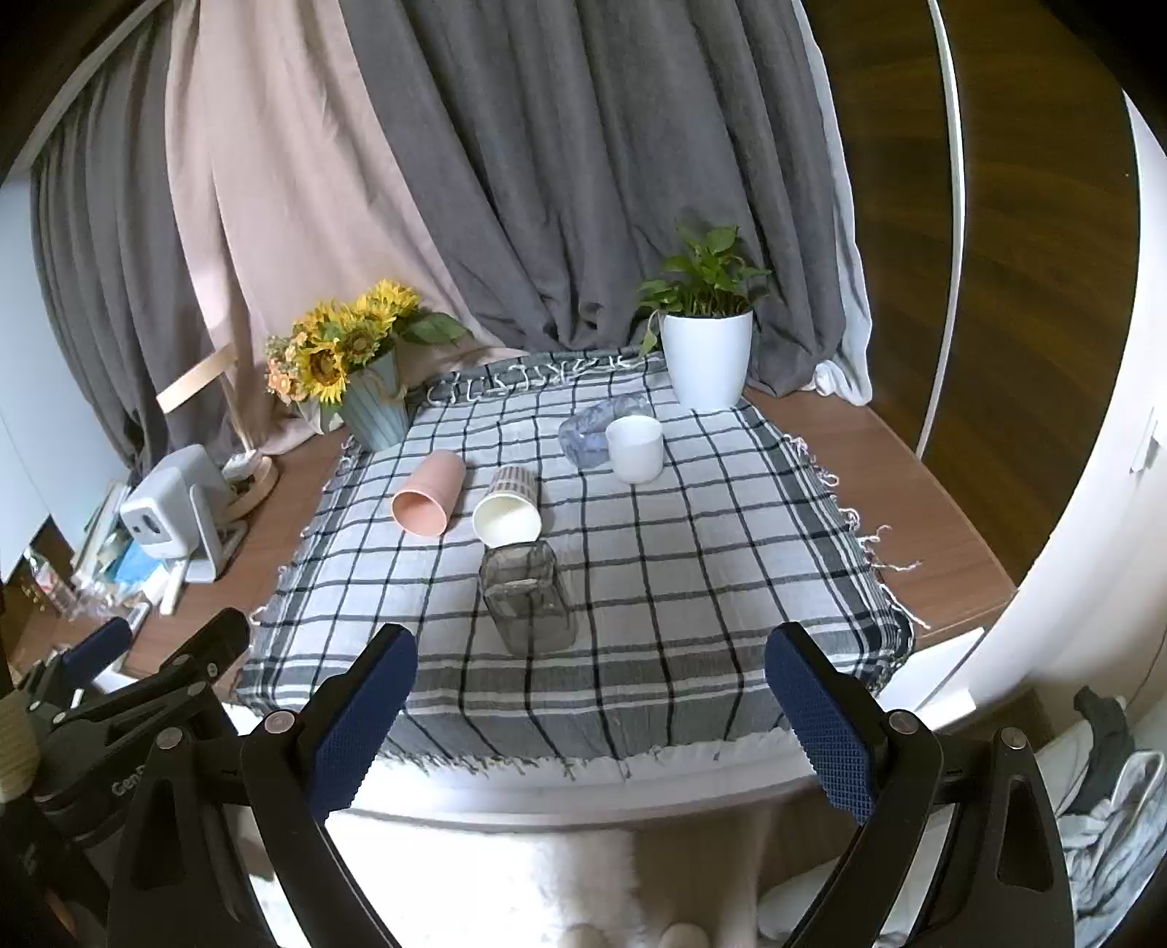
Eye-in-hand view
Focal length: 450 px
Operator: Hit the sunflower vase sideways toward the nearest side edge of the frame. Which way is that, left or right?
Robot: left
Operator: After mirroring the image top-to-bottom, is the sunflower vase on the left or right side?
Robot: left
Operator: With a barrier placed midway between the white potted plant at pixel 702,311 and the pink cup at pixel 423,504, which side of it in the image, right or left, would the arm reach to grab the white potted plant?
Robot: right
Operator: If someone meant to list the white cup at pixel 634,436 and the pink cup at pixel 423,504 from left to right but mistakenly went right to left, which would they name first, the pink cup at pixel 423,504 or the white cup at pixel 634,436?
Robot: the white cup
